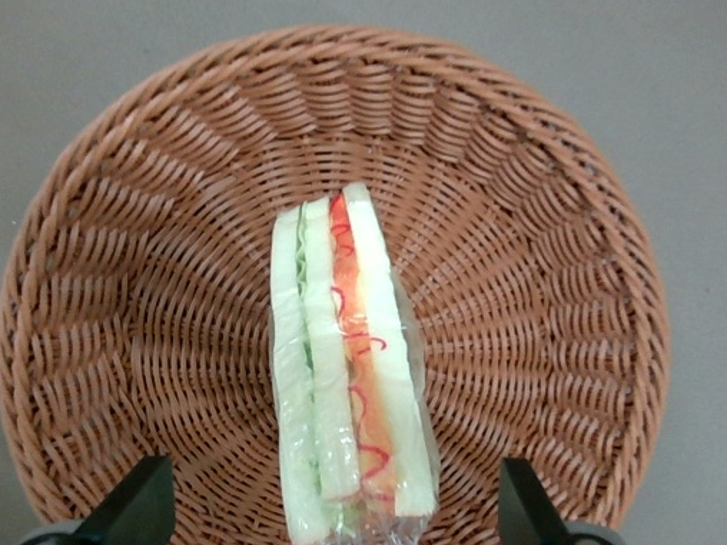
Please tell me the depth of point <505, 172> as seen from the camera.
~10.3 inches
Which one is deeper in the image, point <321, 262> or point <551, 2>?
Point <551, 2>
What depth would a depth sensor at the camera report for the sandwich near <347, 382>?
~7.6 inches
